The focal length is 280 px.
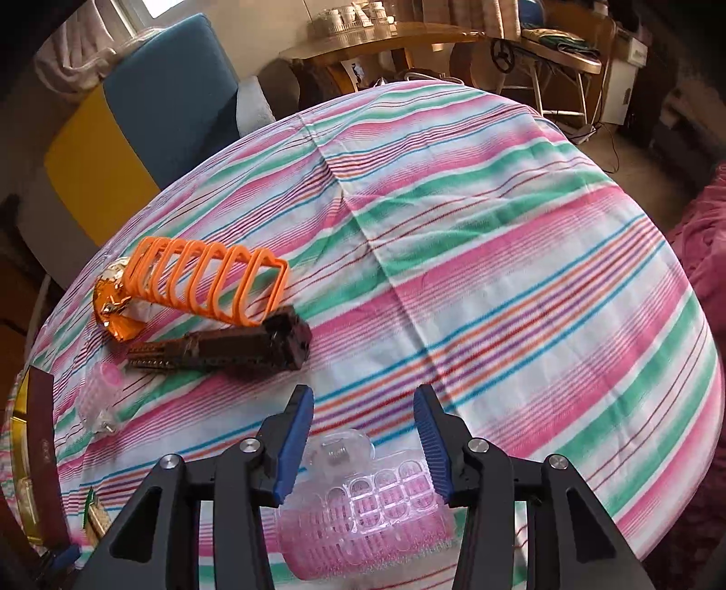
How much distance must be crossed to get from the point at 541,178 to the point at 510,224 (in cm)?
8.2

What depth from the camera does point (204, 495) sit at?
2.42 inches

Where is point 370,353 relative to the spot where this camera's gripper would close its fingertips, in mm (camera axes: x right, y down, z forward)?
(4, -17, 26)

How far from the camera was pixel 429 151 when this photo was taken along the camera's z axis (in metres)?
0.23

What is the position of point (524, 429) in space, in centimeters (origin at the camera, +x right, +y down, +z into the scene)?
(8.6, 5.8, 12.1)

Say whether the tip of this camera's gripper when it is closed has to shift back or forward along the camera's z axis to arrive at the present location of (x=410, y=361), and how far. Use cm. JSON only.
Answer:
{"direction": "forward", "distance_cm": 2.0}

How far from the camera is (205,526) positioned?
0.12 m

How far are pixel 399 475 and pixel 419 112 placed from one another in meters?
0.38

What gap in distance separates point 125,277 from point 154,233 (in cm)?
14.1

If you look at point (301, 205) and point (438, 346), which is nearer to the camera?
point (438, 346)

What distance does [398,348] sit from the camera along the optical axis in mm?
154

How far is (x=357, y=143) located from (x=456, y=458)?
0.29m

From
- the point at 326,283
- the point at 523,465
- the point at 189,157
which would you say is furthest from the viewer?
the point at 189,157

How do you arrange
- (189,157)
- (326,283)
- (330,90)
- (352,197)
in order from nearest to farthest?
(326,283) < (352,197) < (330,90) < (189,157)

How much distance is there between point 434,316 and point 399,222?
0.08 metres

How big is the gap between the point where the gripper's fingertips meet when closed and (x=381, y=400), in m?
0.02

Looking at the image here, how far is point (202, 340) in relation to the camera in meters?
0.15

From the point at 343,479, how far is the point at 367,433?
0.03 metres

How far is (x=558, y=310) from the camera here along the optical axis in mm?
146

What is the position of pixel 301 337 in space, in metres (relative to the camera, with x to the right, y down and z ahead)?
(-0.033, 0.010, 0.151)

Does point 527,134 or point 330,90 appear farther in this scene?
point 330,90

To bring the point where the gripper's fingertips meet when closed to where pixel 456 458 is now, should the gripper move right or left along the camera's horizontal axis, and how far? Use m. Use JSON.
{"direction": "right", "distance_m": 0.027}

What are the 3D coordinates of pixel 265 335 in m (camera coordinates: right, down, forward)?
(-0.052, 0.009, 0.144)

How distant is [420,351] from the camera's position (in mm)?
151

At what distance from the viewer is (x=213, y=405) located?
6.08 inches

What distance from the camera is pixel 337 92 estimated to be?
0.52m

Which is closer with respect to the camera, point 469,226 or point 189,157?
point 469,226
